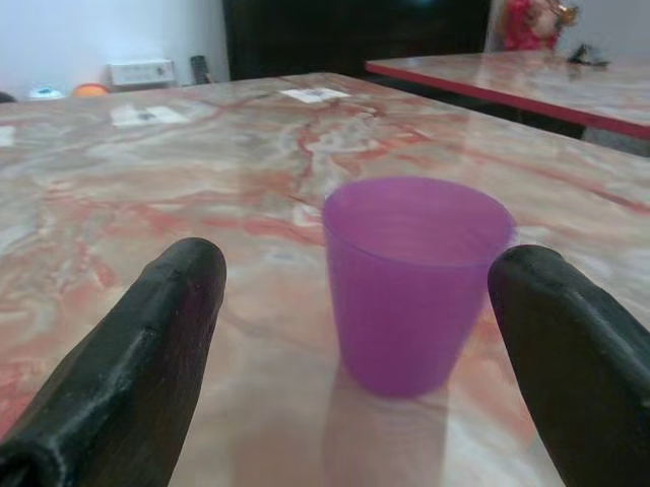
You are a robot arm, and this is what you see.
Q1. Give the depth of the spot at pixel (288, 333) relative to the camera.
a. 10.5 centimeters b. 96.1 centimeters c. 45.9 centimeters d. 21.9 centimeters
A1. d

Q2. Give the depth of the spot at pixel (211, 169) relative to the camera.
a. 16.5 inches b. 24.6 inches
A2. a

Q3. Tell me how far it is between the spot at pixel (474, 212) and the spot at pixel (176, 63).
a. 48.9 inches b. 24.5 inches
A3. a

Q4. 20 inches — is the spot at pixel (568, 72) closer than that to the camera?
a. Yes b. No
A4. b

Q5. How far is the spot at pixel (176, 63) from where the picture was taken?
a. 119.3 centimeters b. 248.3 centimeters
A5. a

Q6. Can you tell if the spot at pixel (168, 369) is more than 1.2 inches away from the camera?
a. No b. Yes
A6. b

